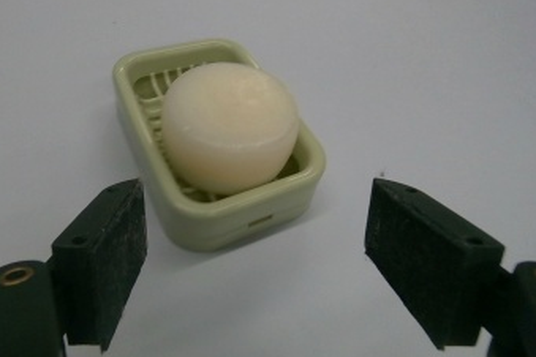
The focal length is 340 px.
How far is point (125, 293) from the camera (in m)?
0.083
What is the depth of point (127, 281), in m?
0.083
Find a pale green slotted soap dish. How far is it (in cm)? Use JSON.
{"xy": [206, 220], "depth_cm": 15.0}
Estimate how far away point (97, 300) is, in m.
0.069
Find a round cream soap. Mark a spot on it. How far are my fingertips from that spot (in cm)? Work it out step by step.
Where the fingertips would meet: pixel (249, 204), depth ~ 11.4 cm
Round cream soap: pixel (230, 114), depth ~ 15.8 cm
Forward = object depth - fingertip depth = 15.8 - 11.4 = 4.4 cm
Right of the fingertips ~ -0.5 cm
Down from the fingertips ~ -3.8 cm
Straight-line distance = sqrt(forward**2 + right**2 + down**2) = sqrt(4.4**2 + (-0.5)**2 + (-3.8)**2) = 5.8 cm
